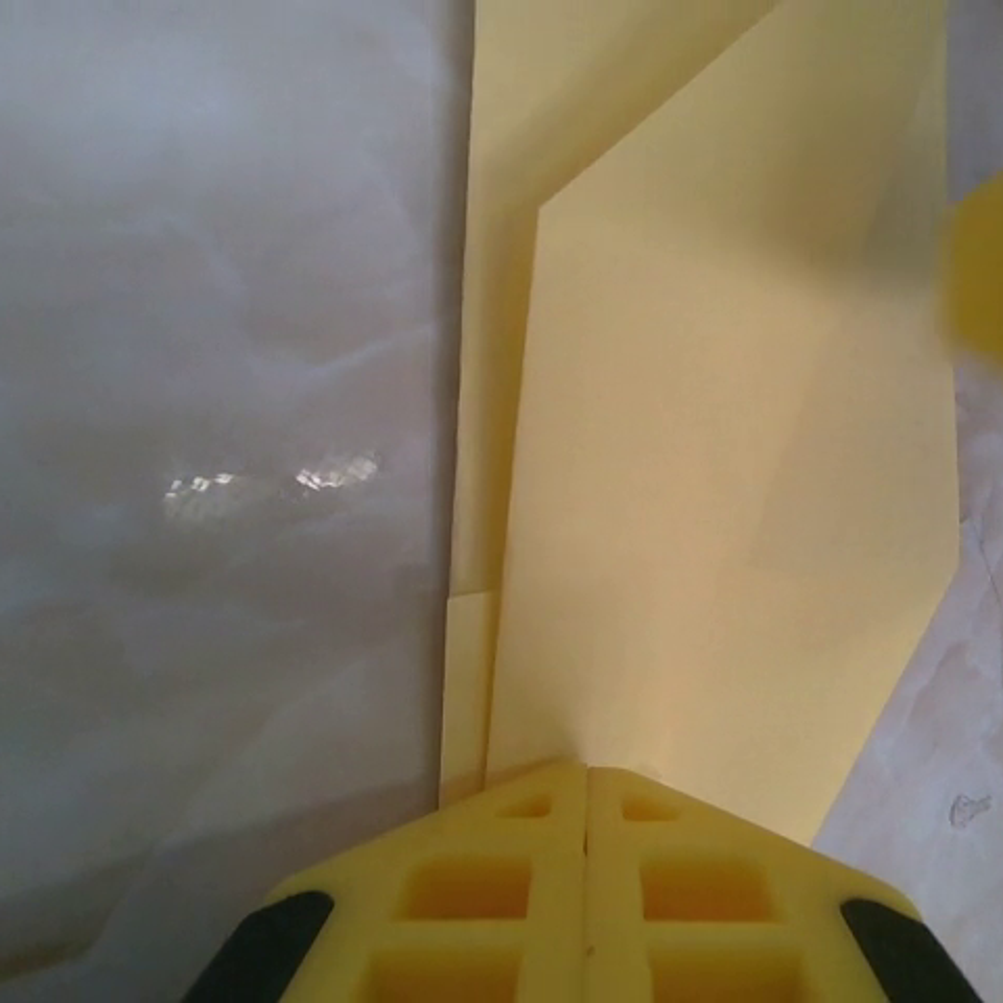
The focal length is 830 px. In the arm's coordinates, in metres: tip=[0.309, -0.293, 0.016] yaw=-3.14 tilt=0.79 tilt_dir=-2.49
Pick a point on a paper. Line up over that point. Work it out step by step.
Paper: at (721, 462)
Where the gripper would land: (570, 800)
Offset right in the picture: about 0.021 m
Offset up in the picture: about 0.040 m
Picture right, in the arm's axes = (cos(yaw), sin(yaw)) = (cos(-3.14), sin(-3.14)) = (-1.000, -0.002)
Picture up, in the arm's axes = (-sin(yaw), cos(yaw)) = (0.002, -1.000)
Move = offset right * picture right + offset up * picture up = 0.021 * (-1.000, -0.002) + 0.040 * (0.002, -1.000) = (-0.021, -0.040) m
New position = tip + move = (0.309, -0.293) + (-0.021, -0.040) = (0.288, -0.333) m
Length of the move = sqrt((-0.021)^2 + (-0.040)^2) = 0.045 m
Lined up before the move (within 0.02 m)? 0.045 >= 0.02, so no
